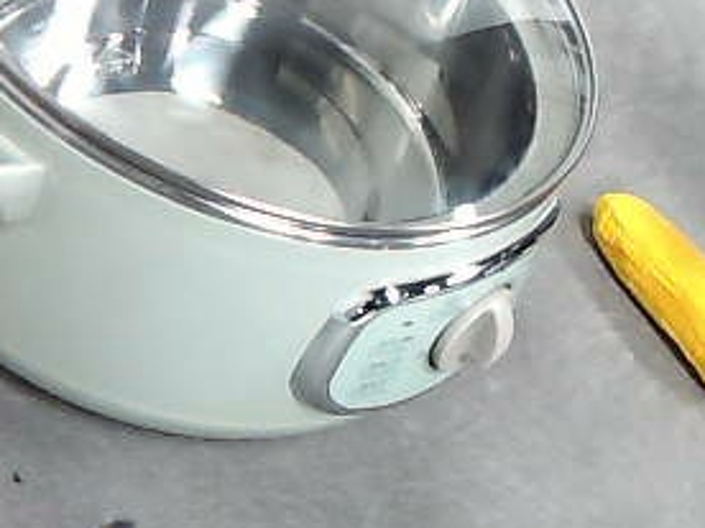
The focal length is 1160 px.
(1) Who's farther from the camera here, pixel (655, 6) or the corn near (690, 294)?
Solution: I'd go with pixel (655, 6).
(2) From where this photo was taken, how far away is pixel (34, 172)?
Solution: About 13.7 in.
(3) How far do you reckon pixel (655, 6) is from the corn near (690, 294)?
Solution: ~11.4 in
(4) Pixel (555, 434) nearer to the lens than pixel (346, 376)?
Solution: no
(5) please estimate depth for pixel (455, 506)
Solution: Pixel (455, 506) sits about 18.6 in away.
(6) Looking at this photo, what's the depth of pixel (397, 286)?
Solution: It's 14.6 in away.
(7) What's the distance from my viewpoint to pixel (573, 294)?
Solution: The camera is 22.7 in from pixel (573, 294).
